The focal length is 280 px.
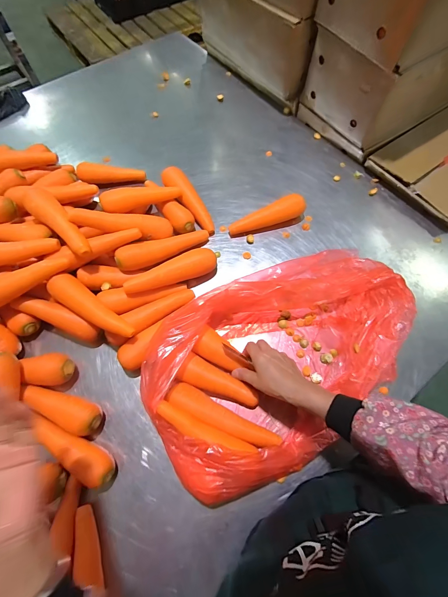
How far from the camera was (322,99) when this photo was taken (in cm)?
69.8

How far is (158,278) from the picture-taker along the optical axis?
21.38 inches

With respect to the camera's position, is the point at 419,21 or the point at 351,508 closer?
the point at 351,508

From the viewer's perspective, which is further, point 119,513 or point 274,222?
point 274,222

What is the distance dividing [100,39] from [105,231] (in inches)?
90.18

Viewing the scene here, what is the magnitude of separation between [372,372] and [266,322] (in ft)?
0.678

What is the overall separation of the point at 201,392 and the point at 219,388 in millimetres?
31

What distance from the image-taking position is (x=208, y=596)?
1.337 feet

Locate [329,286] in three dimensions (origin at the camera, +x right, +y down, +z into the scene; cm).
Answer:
(20.1, -2.3, 53.2)

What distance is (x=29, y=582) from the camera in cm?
23.5

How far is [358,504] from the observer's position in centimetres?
34.8

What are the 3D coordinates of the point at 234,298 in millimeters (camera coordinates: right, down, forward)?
(19, -1, 493)

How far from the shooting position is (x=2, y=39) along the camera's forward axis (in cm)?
177.8

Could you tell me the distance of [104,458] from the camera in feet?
1.441

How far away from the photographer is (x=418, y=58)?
514mm

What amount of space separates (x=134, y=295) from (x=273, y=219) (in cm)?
35.1

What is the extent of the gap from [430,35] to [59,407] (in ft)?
2.969

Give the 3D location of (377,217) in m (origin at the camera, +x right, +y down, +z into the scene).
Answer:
(0.365, -0.194, 0.664)

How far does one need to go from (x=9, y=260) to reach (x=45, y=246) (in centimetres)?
6.5

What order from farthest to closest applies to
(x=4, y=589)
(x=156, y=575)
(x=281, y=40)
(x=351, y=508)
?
(x=281, y=40)
(x=156, y=575)
(x=351, y=508)
(x=4, y=589)

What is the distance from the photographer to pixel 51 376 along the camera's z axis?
47.7 cm

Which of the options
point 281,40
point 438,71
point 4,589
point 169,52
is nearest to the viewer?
point 4,589

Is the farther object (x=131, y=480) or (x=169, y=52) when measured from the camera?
(x=169, y=52)
